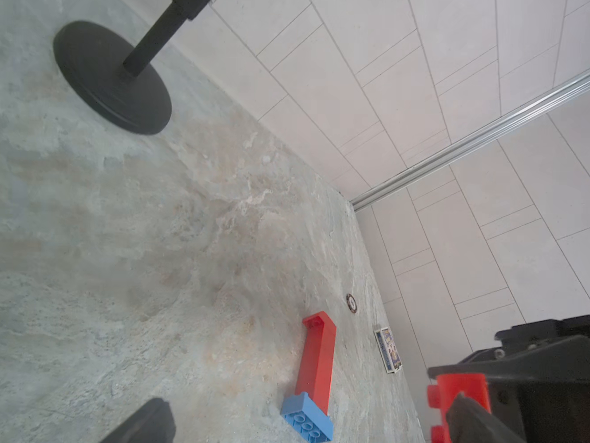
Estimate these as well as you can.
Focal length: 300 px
**Depth of the point at 487,202 from the viewer (centimetres)?**
71.9 cm.

**Work out how much farther the red column at 316,360 lies from the camera than the point at 116,206 does. (Unit: centimetres)**
9.6 cm.

**Depth reading at the point at 172,185 (centimetres)?**
33.1 cm.

**How far away does the point at 513,98 sit from the point where this was shot (centimetres)?**
67.3 cm.

**How far is the point at 513,98 to the red column at 316,360 (centimetres)?**
71.4 cm.

**Between the point at 110,217 and the point at 302,122, how much farther out is the latter (centimetres)?**
36.4 cm.

**How far from the point at 302,122 is the point at 116,206 (centimetres)?**
43.2 cm.

